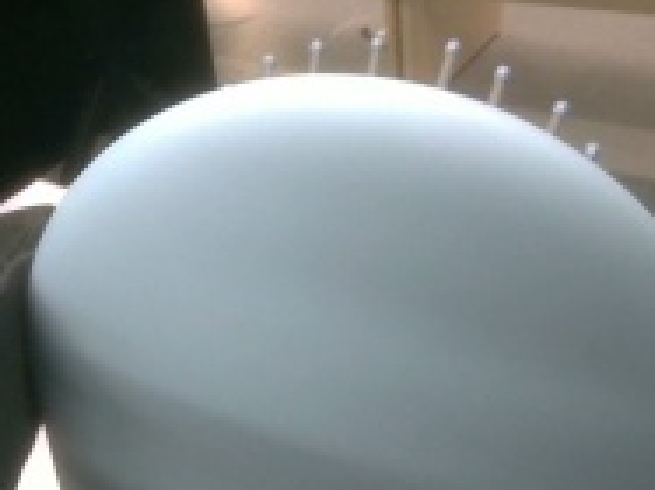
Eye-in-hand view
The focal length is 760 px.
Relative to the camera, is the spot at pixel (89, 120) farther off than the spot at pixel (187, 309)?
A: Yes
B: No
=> A
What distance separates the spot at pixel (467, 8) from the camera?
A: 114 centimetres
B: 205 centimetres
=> B
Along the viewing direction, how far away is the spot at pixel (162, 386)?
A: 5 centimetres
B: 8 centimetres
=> B
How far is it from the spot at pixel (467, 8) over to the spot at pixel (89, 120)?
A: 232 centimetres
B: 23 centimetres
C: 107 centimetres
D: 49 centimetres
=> C
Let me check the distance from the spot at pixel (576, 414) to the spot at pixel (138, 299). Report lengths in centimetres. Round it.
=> 4 centimetres.
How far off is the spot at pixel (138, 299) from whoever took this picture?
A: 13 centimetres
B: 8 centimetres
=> B
